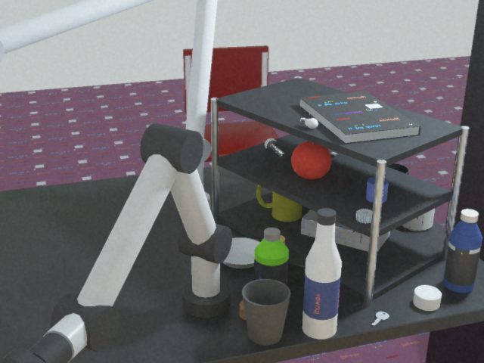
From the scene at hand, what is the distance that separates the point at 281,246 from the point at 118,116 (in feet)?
12.727

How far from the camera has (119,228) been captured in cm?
101.4

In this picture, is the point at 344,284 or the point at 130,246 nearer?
the point at 130,246

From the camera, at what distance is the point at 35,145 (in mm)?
4452

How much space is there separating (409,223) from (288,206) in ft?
0.893

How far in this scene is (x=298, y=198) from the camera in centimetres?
135.6

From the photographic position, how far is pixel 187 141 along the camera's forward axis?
1.026 metres

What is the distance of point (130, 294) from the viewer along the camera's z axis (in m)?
1.313

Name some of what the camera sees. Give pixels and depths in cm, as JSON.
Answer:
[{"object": "cylinder", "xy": [426, 298], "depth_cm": 126.3}]

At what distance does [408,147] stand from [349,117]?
0.139 meters

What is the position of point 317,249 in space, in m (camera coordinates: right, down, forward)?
(0.124, 0.113, 1.138)

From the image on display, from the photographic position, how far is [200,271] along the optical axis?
4.014 feet

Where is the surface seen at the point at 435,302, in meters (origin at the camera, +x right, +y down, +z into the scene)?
(0.353, 0.222, 1.263)

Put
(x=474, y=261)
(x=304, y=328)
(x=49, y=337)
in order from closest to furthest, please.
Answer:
(x=49, y=337) < (x=304, y=328) < (x=474, y=261)

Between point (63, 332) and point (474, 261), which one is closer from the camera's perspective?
point (63, 332)

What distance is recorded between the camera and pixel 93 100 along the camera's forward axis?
530.7cm

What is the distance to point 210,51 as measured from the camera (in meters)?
1.486

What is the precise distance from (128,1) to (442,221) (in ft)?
8.572
